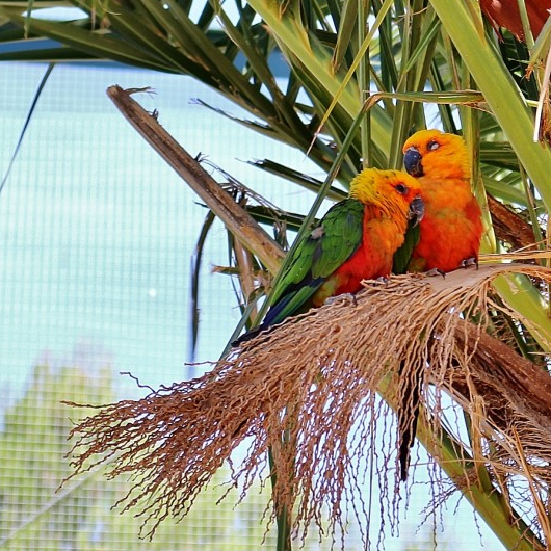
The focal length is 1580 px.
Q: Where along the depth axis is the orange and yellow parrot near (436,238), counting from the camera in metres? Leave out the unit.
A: 1.41
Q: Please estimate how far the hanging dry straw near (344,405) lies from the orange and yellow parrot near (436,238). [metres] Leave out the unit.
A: 0.37
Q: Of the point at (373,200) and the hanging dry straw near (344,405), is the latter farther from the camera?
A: No
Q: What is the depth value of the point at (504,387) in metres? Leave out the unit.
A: 1.22
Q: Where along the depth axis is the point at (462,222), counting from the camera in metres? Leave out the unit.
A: 1.39
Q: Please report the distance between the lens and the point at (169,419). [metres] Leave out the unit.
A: 1.10
